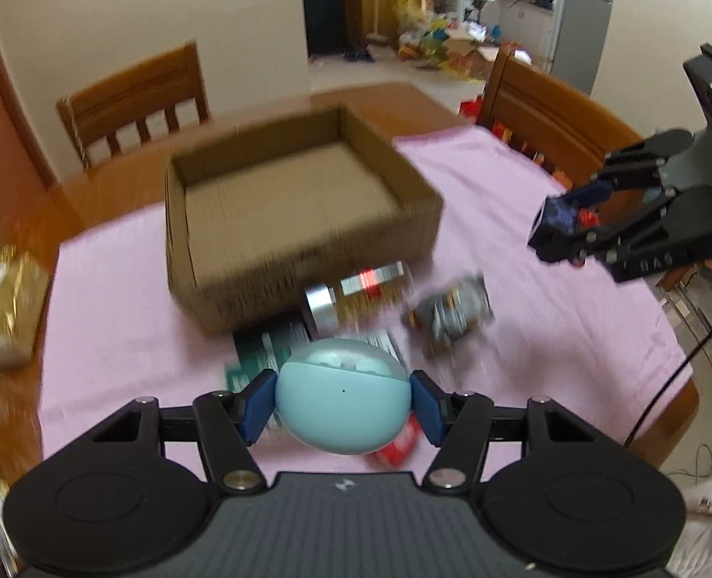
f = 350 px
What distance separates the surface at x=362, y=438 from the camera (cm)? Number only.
12.1
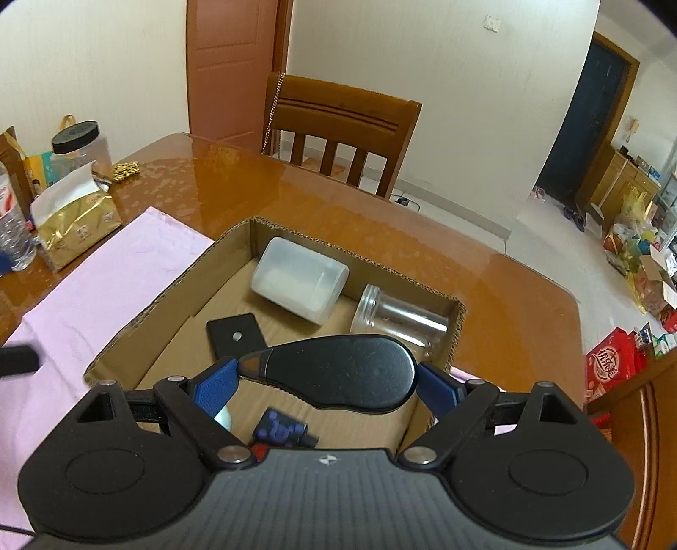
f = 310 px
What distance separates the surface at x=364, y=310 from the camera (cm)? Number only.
29.3
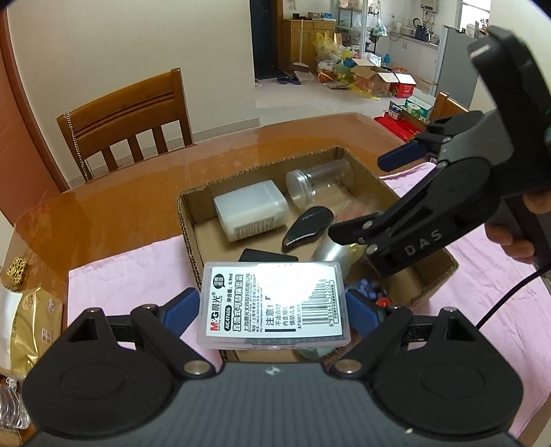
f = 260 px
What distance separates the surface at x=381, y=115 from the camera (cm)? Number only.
231.0
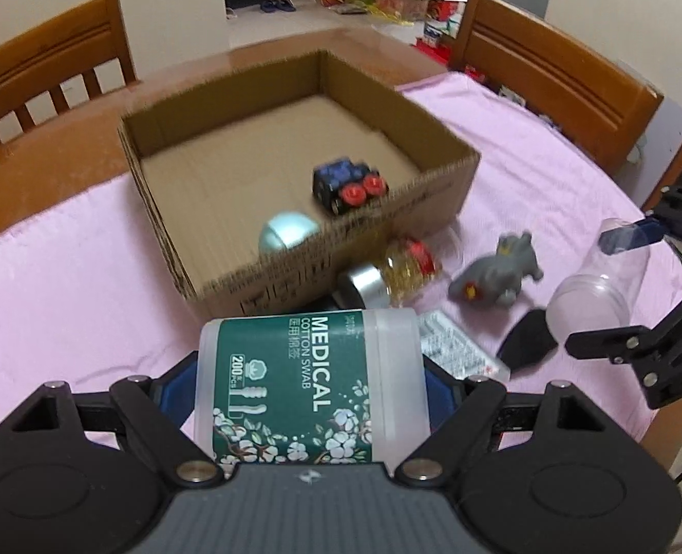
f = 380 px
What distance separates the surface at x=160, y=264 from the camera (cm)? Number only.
29.9
